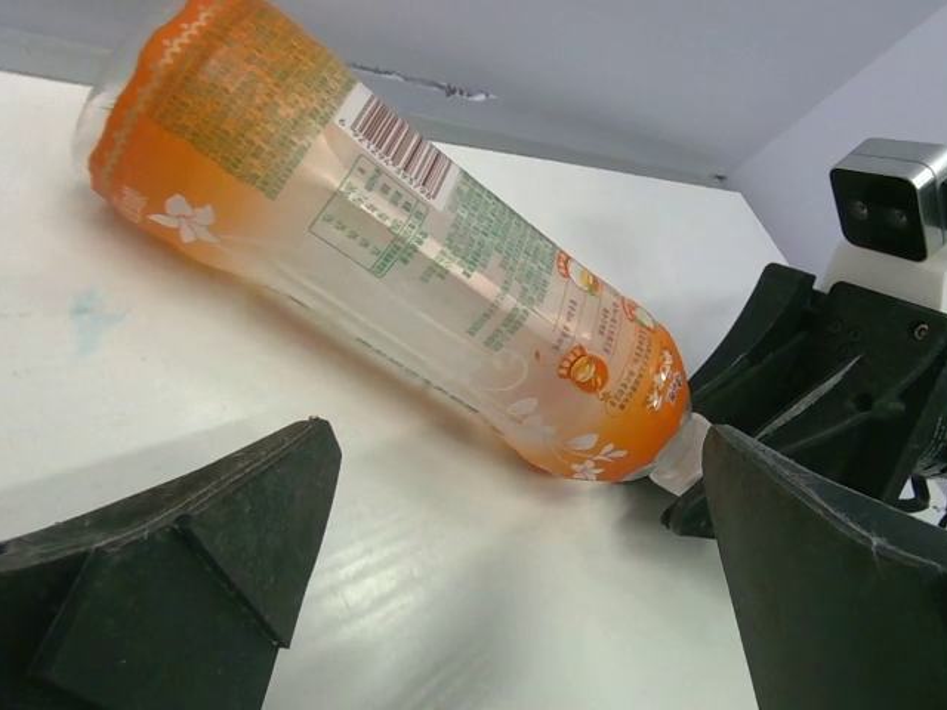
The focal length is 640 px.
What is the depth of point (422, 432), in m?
0.20
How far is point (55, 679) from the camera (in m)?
0.07
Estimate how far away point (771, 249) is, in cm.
65.8
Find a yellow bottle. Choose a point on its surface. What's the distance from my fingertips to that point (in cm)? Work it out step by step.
Where the fingertips would meet: pixel (516, 434), depth ≈ 14.9 cm
Yellow bottle: pixel (243, 148), depth ≈ 14.3 cm
Forward = object depth − fingertip depth = 14.3 − 14.9 = -0.6 cm
Right of the fingertips ≈ -6.1 cm
Down from the fingertips ≈ -6.5 cm
Straight-line distance = √(forward² + right² + down²) = √((-0.6)² + (-6.1)² + (-6.5)²) = 8.9 cm
